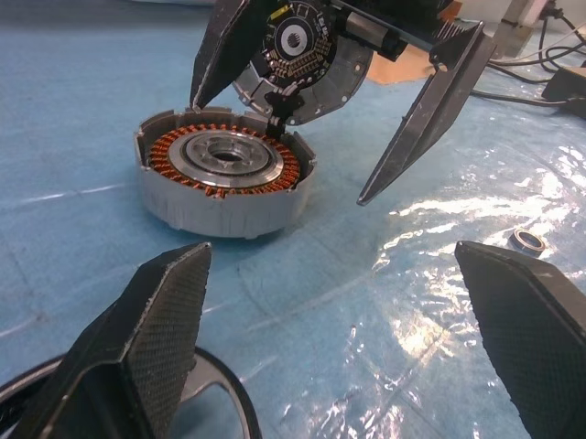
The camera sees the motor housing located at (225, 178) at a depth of 17 cm.
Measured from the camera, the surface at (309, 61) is 17 cm away.
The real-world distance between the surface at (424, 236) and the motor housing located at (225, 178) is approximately 12 cm.
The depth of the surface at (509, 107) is 47 cm.
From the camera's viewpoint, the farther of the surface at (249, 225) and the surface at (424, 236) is the surface at (424, 236).
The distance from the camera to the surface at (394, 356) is 15 cm.
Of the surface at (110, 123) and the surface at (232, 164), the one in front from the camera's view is the surface at (232, 164).
